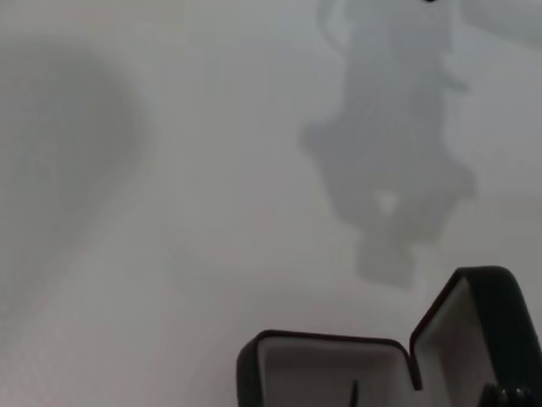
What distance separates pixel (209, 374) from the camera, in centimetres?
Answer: I'd estimate 26.5 centimetres.
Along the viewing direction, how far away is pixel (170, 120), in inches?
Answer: Roughly 12.7 inches from the viewpoint.
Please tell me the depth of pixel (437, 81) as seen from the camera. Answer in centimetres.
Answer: 39.9 centimetres or so.
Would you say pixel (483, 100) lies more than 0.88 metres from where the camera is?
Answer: nope
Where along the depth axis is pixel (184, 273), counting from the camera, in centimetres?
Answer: Roughly 28.2 centimetres.
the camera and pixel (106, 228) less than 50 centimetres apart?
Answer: yep
